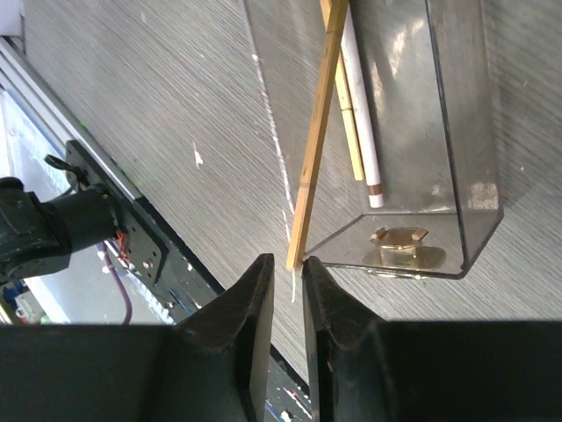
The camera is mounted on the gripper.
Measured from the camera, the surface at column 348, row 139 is 0.213 m away.
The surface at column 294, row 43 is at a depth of 0.228 m.
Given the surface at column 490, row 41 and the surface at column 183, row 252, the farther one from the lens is the surface at column 183, row 252.
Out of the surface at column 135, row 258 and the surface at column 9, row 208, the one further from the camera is the surface at column 135, row 258.
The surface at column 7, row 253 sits 0.334 m from the camera.
